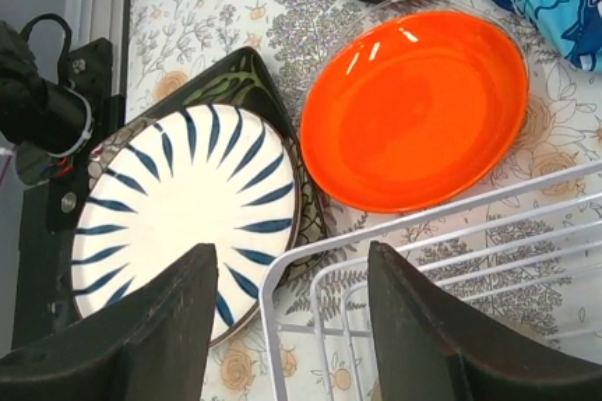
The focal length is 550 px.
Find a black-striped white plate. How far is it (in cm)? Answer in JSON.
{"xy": [204, 178], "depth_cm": 42.7}
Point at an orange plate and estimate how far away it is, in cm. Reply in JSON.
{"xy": [415, 109], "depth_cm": 36.8}
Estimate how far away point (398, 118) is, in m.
0.372
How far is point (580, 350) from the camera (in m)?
0.295
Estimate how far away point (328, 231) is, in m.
0.387
